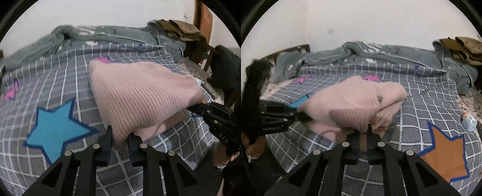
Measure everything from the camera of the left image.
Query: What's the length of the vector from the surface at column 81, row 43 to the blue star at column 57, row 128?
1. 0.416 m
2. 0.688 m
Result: 1
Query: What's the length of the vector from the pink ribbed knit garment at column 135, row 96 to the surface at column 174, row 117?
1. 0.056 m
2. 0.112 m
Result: 2
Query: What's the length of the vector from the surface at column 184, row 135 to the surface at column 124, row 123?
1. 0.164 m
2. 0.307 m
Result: 1
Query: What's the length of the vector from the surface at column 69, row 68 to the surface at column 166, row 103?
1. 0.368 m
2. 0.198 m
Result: 1
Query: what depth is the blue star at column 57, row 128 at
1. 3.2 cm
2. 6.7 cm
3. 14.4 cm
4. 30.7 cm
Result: 3
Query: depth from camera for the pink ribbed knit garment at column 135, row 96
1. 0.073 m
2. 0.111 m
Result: 2
